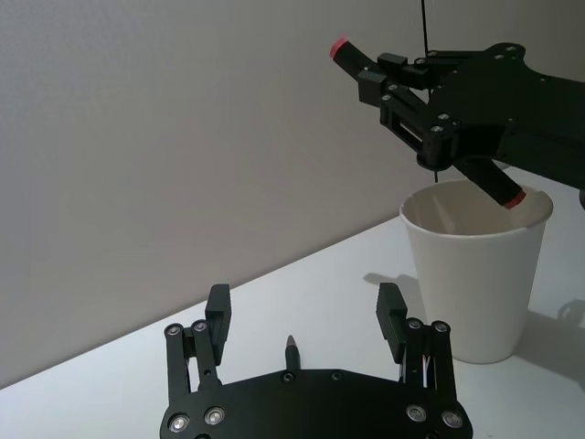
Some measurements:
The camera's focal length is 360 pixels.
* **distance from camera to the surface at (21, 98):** 0.285 metres
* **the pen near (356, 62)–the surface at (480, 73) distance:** 0.079 metres
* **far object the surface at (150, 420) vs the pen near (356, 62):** the surface at (150, 420)
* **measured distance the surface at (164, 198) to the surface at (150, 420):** 0.197 metres
